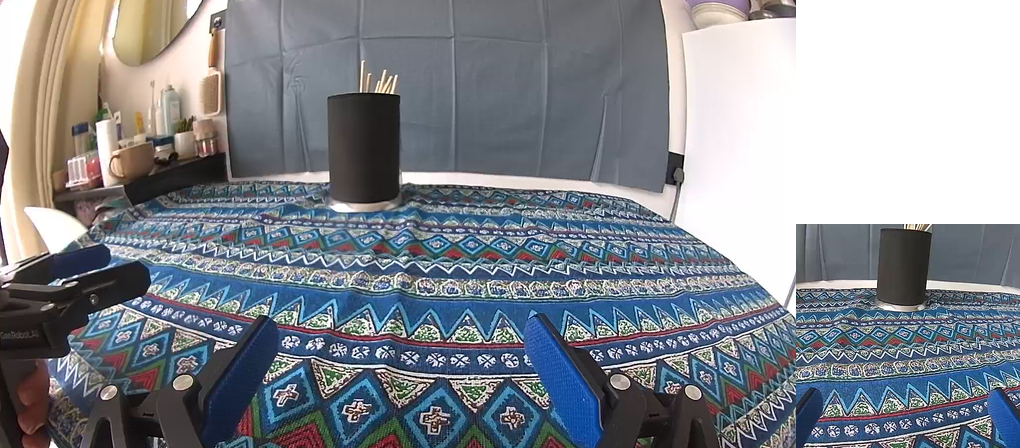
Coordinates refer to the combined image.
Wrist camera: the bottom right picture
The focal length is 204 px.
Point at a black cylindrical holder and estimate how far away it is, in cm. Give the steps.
Pixel: (904, 268)
Endpoints: (878, 267), (927, 272)
Span in the image = √((927 - 878)² + (272 - 267)²) = 49 px
Physical span ≈ 10.1 cm
Distance = focal length · physical span / span in the image = 204 · 10.1 / 49 = 42.0 cm
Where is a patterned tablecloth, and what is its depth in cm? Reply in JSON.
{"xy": [905, 354], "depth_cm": 26.3}
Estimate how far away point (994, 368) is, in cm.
24.6
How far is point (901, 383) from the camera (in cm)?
21.0
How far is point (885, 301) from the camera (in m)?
0.420
